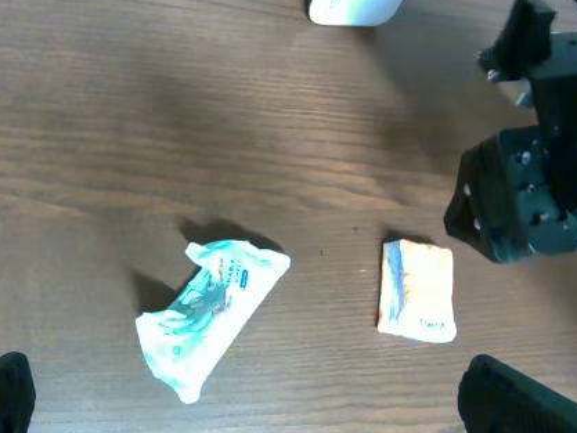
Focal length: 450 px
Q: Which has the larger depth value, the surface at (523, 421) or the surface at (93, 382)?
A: surface at (93, 382)
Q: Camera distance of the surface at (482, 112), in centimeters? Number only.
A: 47.0
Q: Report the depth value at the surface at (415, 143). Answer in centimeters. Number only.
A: 43.5
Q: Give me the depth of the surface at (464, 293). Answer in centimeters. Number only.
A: 40.6
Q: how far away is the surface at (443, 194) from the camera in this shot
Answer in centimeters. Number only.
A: 42.8
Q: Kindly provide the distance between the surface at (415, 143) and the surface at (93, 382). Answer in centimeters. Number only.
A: 34.1
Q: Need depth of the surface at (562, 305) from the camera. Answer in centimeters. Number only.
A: 43.4
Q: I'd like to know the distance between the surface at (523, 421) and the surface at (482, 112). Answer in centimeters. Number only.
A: 44.1
